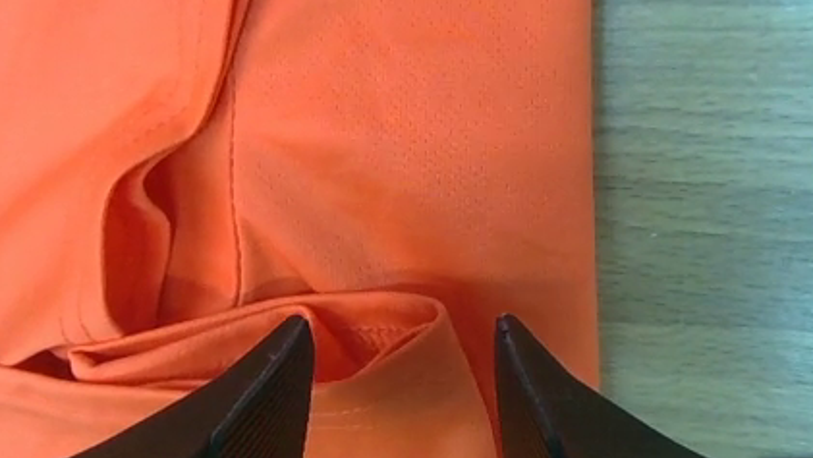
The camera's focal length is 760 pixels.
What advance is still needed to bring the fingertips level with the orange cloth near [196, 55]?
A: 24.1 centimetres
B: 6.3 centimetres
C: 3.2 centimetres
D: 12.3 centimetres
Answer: B
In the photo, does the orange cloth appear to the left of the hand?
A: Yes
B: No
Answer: A
